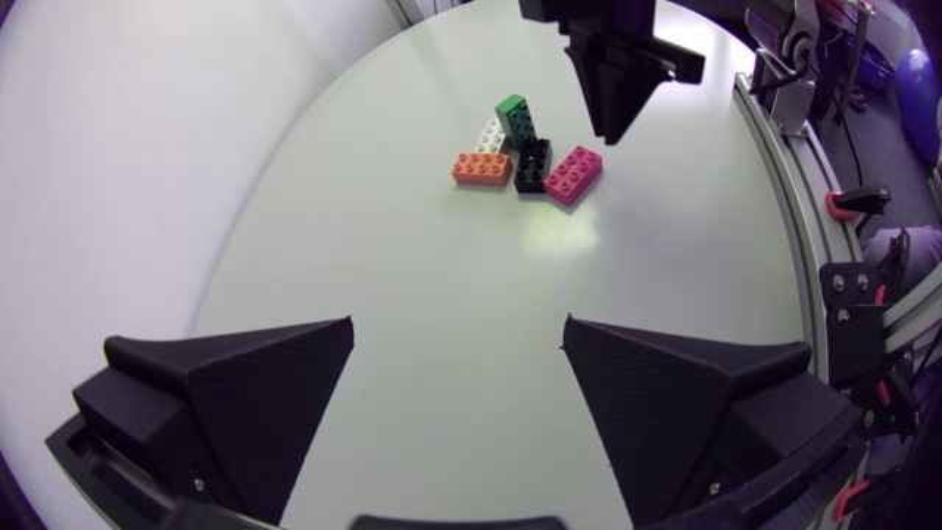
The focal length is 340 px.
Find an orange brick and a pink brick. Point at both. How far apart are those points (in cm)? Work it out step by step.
Orange brick: pixel (479, 168), depth ≈ 36.3 cm
Pink brick: pixel (577, 170), depth ≈ 31.7 cm
Gap in the image plane ≈ 9.8 cm
Depth gap = 36.3 − 31.7 = 4.6 cm
Distance = √(gap in the image plane² + depth gap²) = √(9.8² + 4.6²) = 10.8 cm
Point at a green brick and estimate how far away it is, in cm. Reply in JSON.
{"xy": [511, 111], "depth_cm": 33.5}
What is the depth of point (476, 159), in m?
0.373
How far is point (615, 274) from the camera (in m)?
0.268
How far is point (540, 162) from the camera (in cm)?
33.6
